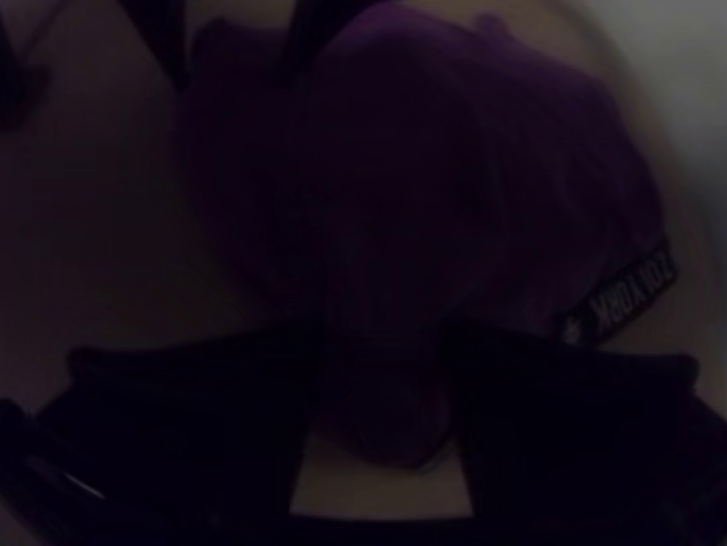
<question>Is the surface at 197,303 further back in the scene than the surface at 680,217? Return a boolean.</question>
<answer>False</answer>
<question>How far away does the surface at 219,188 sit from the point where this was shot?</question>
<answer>About 5.3 inches</answer>
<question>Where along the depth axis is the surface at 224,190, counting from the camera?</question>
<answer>About 5.3 inches</answer>
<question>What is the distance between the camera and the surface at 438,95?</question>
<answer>About 5.8 inches</answer>
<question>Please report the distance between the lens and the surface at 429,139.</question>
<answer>About 5.5 inches</answer>
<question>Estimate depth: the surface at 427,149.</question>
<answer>About 5.5 inches</answer>
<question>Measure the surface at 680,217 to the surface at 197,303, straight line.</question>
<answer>About 19.5 inches</answer>
